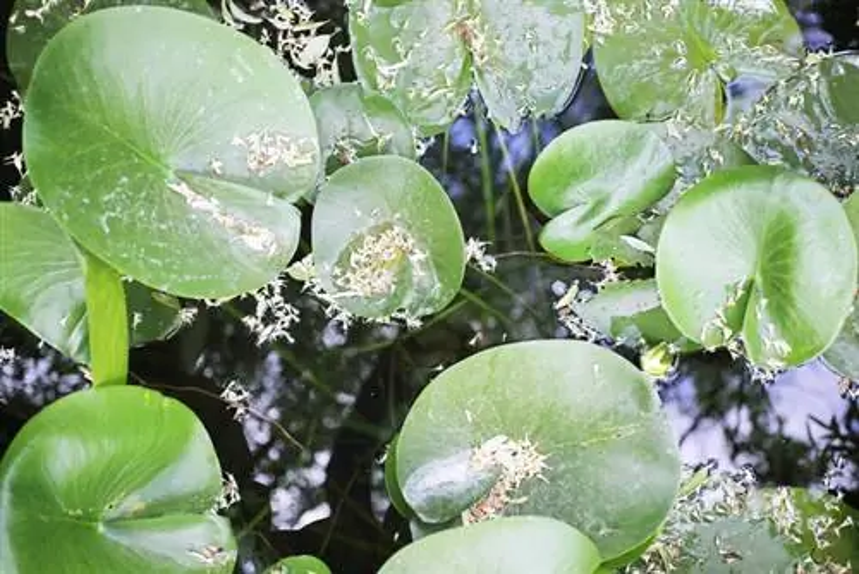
- Quick check: width of the green lily pad @ (172, 148)?
- 22.0 centimetres.
- Need depth of the green lily pad @ (172, 148) from the camera.
- 110.2 centimetres.
